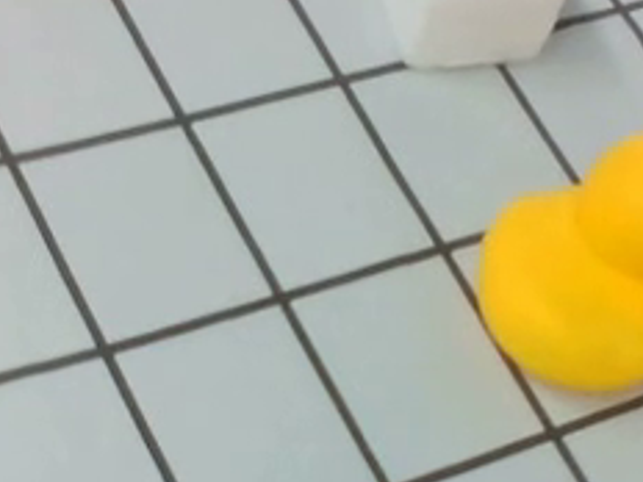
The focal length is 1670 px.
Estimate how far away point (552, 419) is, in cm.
36.5
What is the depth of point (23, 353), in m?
0.34
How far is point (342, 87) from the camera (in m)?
0.40
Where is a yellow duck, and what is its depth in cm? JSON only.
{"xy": [586, 267], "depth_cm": 35.2}
